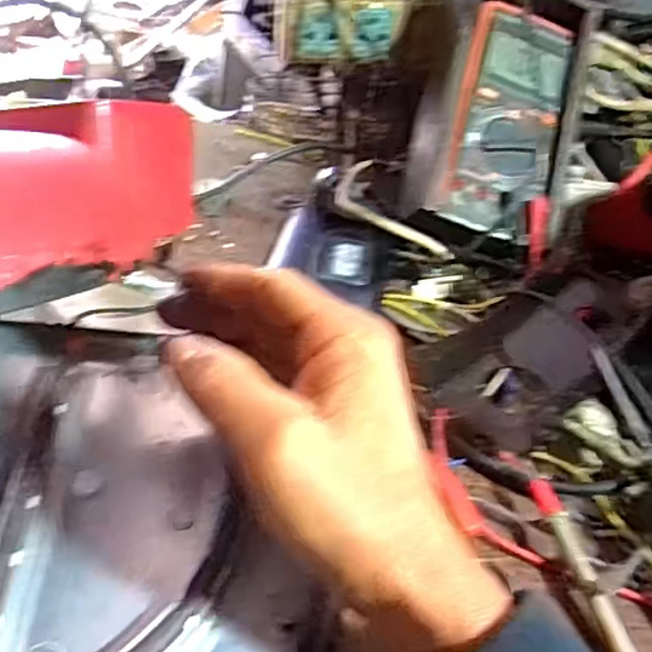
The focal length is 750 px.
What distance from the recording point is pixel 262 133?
0.668 meters

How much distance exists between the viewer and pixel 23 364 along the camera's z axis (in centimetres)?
34.9

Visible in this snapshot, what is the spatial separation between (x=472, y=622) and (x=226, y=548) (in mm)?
95

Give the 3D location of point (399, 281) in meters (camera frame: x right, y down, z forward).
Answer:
(0.050, -0.032, 0.526)

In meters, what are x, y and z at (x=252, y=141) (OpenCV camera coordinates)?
(-0.067, -0.168, 0.662)

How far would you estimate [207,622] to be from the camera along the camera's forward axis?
0.892 feet

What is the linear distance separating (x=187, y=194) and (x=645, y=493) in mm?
290

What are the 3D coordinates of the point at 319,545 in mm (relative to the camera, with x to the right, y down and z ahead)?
(-3, 68, 236)

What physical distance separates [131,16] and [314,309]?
2.013m

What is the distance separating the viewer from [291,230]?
1.805ft

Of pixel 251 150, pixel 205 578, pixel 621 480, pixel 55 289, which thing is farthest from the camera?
pixel 251 150

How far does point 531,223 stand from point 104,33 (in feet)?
6.173

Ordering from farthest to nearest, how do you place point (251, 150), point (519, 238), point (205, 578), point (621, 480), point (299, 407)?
1. point (251, 150)
2. point (519, 238)
3. point (621, 480)
4. point (205, 578)
5. point (299, 407)

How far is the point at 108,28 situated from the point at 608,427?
2.038 meters

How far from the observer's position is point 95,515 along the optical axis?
302mm

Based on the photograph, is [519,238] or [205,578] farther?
[519,238]

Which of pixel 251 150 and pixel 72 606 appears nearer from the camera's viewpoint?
pixel 72 606

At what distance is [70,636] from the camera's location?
25.7cm

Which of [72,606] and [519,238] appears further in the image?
[519,238]

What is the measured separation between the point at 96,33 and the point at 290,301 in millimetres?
2121

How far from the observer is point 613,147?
0.643 metres

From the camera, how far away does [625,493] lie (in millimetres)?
421

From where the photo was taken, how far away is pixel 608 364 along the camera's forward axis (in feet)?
1.310
